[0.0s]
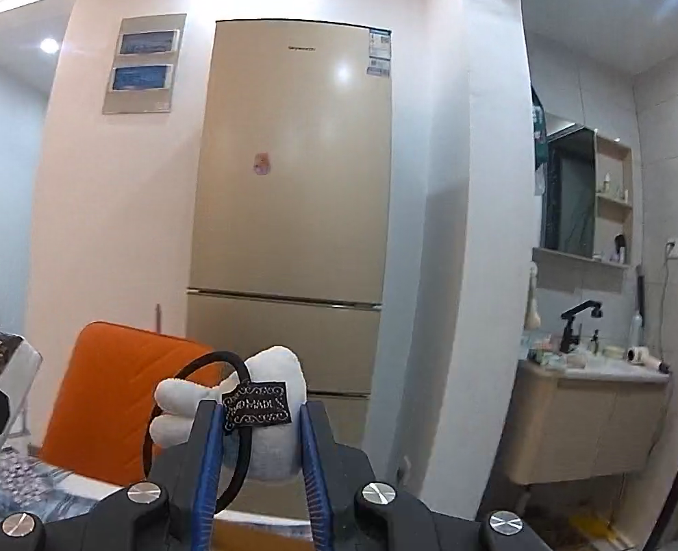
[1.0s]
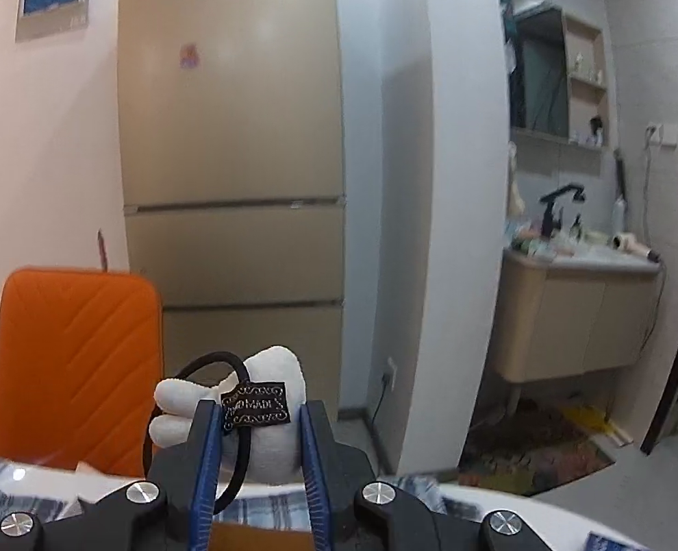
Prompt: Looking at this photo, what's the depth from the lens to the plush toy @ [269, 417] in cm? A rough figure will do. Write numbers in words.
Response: eleven centimetres

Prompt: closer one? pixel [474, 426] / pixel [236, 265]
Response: pixel [236, 265]

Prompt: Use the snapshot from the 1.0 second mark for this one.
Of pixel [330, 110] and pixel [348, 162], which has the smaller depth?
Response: pixel [330, 110]

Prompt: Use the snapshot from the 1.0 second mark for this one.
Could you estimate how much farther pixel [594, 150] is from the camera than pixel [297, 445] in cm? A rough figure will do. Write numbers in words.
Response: one hundred forty-eight centimetres

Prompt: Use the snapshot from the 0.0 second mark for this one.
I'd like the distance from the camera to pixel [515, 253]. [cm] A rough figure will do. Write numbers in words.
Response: one hundred twenty-one centimetres

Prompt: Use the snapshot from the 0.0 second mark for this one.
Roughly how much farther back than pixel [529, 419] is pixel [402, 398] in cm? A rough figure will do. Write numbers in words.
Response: thirty-seven centimetres

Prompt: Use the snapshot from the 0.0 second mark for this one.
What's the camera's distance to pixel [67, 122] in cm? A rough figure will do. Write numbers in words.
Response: one hundred forty-eight centimetres

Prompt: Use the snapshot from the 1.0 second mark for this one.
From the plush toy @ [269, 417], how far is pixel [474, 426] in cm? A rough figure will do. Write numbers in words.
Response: one hundred seventy-eight centimetres

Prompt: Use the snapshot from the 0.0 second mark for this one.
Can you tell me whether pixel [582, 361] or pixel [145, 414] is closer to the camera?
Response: pixel [145, 414]

